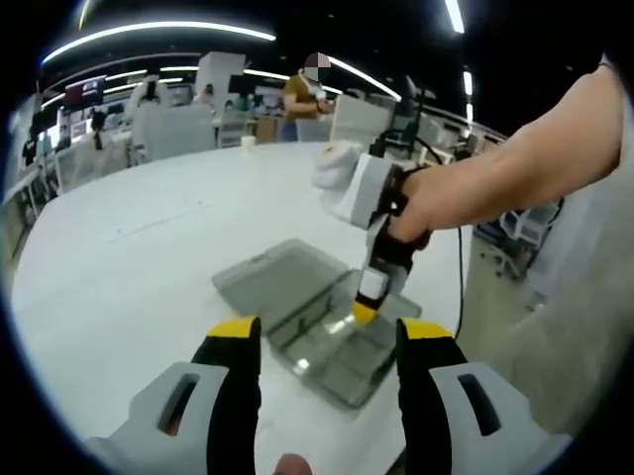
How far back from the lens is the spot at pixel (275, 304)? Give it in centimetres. 24.6 cm
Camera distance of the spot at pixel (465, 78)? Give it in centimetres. 272.4 cm
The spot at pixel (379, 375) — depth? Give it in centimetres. 20.2 cm
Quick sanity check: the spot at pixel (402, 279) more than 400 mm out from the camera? no
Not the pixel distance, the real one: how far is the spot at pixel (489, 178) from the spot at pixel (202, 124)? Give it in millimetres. 1332 mm
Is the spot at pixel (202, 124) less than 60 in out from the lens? yes
